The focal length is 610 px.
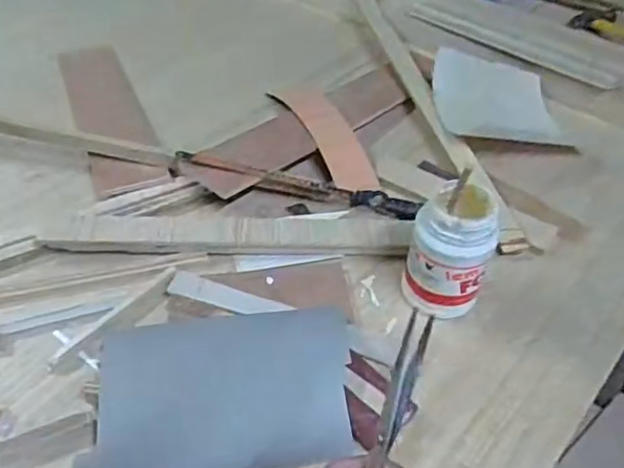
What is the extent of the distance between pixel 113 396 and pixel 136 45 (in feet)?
2.101

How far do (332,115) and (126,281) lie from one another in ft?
1.172

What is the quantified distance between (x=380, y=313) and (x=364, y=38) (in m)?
0.511

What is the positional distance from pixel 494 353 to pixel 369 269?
158 mm

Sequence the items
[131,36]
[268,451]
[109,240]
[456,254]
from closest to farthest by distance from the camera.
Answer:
[268,451] → [456,254] → [109,240] → [131,36]

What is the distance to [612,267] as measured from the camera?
0.688 metres

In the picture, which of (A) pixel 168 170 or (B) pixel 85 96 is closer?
(A) pixel 168 170

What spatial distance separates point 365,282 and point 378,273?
0.075 feet

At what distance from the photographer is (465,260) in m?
0.584

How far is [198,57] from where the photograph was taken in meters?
0.974

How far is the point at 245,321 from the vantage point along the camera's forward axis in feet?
1.939

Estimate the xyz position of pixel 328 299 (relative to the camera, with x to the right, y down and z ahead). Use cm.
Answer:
(1.7, 7.0, 64.5)

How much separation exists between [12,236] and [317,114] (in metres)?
0.407

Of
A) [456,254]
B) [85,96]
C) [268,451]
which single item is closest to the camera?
[268,451]

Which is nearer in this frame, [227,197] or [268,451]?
[268,451]

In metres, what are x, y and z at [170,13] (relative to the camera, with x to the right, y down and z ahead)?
(-0.239, -0.372, 1.052)

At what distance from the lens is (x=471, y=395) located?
582 millimetres

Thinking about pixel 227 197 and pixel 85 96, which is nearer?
pixel 227 197

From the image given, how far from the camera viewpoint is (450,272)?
1.942 feet

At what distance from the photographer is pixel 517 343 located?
62.8 cm

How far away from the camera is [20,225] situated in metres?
0.695

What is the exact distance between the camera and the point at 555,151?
0.837m

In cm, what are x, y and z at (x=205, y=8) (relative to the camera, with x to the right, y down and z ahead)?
(-18.2, -38.1, 106.2)
